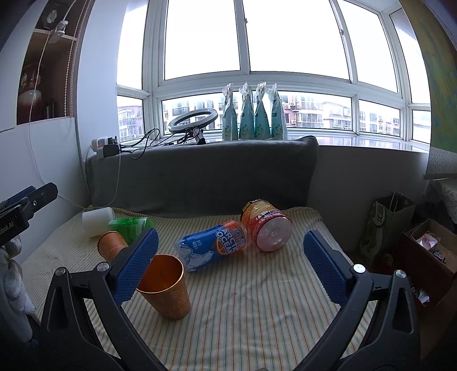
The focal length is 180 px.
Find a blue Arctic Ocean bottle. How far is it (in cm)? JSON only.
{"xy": [213, 248], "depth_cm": 28.7}
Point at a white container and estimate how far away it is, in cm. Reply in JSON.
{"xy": [97, 221], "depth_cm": 36.2}
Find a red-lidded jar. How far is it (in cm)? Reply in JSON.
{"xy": [266, 228], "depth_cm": 30.1}
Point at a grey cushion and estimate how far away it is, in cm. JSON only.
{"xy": [206, 177], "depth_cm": 50.5}
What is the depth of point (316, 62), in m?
1.017
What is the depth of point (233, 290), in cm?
23.7
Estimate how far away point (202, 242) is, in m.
0.284
